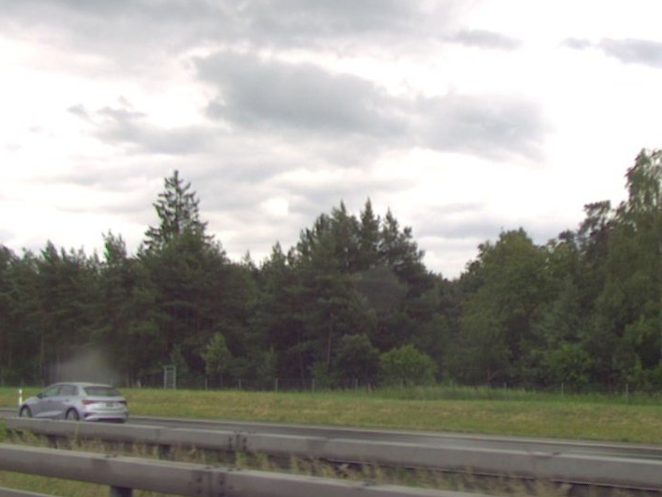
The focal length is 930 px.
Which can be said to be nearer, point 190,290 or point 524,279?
point 524,279

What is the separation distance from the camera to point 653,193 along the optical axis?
52.1 m

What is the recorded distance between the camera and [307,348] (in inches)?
2547

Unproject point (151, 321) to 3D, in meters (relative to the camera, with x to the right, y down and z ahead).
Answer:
(-14.97, 6.00, 77.43)

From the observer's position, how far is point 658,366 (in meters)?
56.0

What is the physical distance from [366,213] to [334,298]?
1025 cm

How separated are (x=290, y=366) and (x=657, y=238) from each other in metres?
30.8

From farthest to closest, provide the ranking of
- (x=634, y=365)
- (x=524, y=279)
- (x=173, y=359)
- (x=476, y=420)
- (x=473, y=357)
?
(x=173, y=359) > (x=524, y=279) > (x=473, y=357) > (x=634, y=365) > (x=476, y=420)

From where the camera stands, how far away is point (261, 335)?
72.8 meters

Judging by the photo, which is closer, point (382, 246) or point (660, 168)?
point (660, 168)

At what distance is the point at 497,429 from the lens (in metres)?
39.2

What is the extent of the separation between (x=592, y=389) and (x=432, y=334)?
1790cm

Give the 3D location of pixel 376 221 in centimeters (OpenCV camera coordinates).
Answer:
(355, -192, 7179)

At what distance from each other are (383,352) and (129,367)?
22048 millimetres

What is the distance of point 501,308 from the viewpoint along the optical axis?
221ft

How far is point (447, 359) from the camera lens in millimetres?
64226

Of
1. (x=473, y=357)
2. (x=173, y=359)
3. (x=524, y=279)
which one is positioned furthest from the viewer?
(x=173, y=359)

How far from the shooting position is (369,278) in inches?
2651

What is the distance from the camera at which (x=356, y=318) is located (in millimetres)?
63189

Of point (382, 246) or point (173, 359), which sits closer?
point (382, 246)

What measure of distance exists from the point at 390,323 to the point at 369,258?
5.17 m

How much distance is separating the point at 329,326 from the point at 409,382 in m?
7.79

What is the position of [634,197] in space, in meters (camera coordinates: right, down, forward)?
(17.01, -2.69, 52.39)
